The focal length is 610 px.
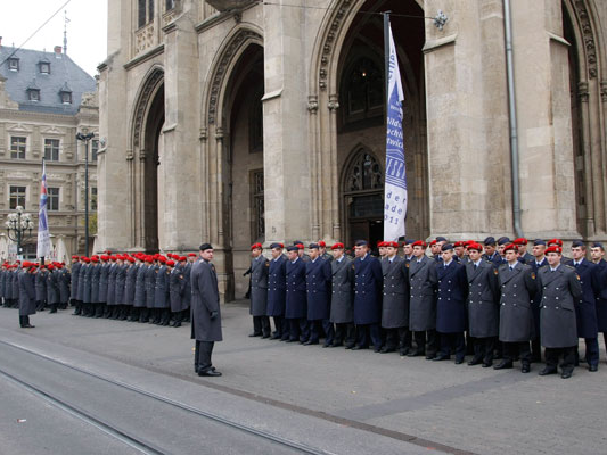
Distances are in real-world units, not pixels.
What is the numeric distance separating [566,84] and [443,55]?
2757mm

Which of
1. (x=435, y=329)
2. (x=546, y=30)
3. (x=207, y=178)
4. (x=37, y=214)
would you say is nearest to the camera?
(x=435, y=329)

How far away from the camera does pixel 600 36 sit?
1620 cm

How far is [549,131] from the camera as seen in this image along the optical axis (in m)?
12.5

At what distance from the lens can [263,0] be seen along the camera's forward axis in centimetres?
1797

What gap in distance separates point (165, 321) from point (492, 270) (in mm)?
9651

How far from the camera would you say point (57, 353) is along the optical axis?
1115cm

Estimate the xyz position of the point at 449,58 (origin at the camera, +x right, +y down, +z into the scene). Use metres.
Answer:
(3.04, -3.52, 12.67)

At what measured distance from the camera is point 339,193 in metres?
23.1

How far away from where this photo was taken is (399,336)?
11.2 metres

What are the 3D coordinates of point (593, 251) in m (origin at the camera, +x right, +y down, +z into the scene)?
(4.18, 0.35, 8.72)

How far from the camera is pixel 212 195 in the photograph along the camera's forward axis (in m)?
22.0

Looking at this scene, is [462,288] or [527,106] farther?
[527,106]

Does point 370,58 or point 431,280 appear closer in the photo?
point 431,280

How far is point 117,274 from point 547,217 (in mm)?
11587

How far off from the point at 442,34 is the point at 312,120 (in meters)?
5.31

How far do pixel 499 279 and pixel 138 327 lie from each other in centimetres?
1014

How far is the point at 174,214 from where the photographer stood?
2143 cm

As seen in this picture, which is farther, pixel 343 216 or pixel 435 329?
pixel 343 216

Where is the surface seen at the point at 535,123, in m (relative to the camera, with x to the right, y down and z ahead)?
(4.86, -2.18, 12.69)

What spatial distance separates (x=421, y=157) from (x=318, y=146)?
4312 mm

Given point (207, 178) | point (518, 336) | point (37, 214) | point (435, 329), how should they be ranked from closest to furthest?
point (518, 336), point (435, 329), point (207, 178), point (37, 214)

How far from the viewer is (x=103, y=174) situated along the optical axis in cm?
2725
